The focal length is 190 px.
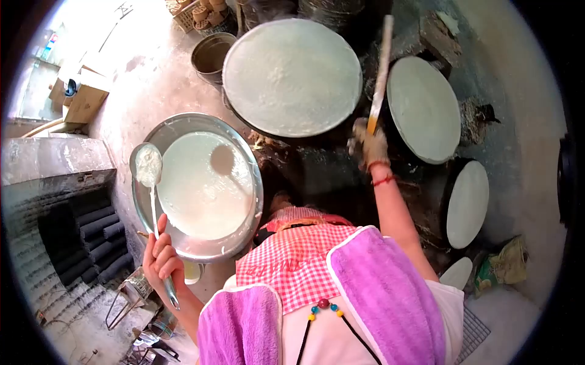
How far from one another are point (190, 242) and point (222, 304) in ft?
2.077

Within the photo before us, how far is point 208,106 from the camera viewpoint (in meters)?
1.227

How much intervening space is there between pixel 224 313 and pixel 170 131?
2.294 ft

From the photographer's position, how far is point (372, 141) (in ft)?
1.305

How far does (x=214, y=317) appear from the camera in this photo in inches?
7.03

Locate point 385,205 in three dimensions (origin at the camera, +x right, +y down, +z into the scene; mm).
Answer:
(216, 54, 370)

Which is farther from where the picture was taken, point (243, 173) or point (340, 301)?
point (243, 173)

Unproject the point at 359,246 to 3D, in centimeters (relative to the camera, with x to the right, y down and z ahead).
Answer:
(10.6, 9.6, 24.8)

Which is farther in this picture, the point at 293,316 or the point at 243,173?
the point at 243,173

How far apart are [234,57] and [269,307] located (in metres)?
0.572

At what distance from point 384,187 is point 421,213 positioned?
0.538m

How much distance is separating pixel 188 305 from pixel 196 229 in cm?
50.8

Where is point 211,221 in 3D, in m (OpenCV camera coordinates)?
(-0.310, 0.170, 0.719)

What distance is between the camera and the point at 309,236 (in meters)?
0.319

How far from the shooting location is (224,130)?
0.586 metres

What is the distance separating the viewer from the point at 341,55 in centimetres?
43.1

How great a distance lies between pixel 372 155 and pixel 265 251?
1.002 feet

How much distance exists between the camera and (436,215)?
1.954 feet

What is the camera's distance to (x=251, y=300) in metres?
0.199

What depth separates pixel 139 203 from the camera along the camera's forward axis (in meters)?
0.593
